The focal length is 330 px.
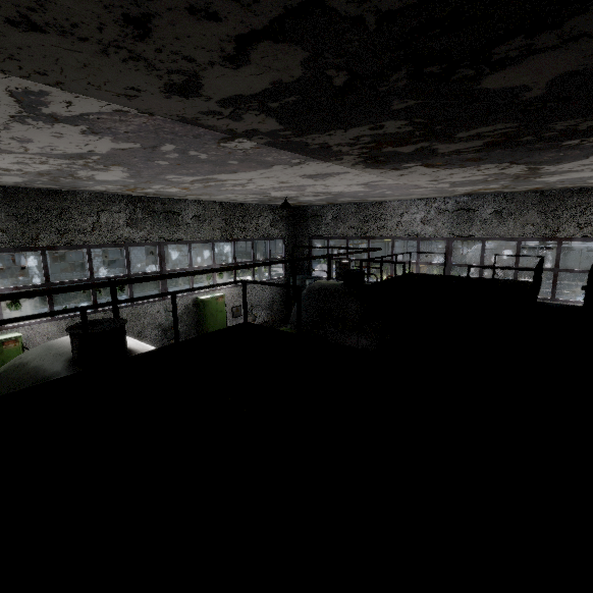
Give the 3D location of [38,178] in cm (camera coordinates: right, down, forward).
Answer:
(-670, -306, 835)

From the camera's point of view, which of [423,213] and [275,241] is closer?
[423,213]

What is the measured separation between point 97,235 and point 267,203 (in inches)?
323

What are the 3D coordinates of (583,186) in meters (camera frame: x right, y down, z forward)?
(10.27, -3.95, 11.57)

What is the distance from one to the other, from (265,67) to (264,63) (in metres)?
0.07

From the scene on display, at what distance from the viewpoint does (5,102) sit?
342cm

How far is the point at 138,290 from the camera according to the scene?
103 feet

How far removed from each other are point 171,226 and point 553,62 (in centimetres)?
1342

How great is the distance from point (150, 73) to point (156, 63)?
0.72 feet

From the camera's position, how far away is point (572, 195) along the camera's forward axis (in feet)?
39.5

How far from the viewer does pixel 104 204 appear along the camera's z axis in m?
11.7

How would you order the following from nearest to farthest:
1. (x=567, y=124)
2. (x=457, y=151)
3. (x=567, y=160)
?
(x=567, y=124) < (x=457, y=151) < (x=567, y=160)

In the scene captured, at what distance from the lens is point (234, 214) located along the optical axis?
645 inches

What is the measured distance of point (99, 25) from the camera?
2157 mm

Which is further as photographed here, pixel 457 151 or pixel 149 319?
pixel 149 319

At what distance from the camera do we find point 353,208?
17.6 meters

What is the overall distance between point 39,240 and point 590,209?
19017mm

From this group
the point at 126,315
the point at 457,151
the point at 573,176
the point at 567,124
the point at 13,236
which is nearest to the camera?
the point at 567,124

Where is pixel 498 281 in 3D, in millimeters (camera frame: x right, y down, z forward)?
(5775, -441, 9315)

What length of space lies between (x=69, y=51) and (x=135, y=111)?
4.29ft

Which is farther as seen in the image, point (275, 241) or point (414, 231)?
point (275, 241)

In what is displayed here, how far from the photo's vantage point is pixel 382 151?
5.83 metres

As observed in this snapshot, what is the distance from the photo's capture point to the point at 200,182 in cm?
943
